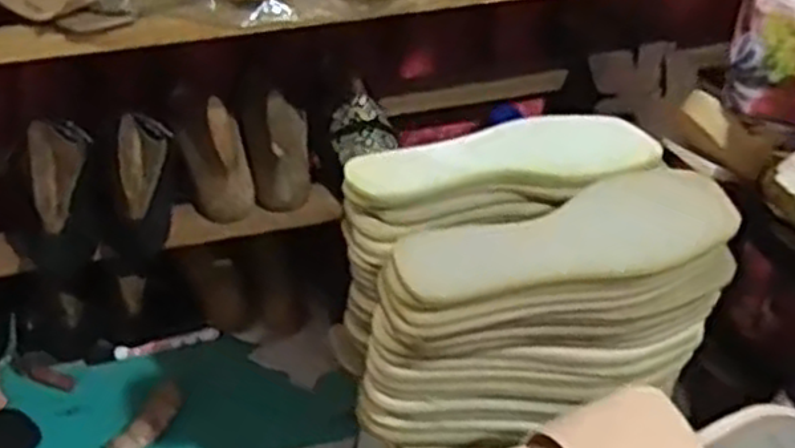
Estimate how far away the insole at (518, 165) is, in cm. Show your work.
Edge pixels: (344, 169), (661, 148)
Actual size ≈ 23.9 cm
Size in the image = √((661 - 344)² + (169 - 148)²) = 318 px
Focal length ≈ 910 px
Depth = focal length · actual size / size in the image = 910 · 23.9 / 318 = 68.4 cm
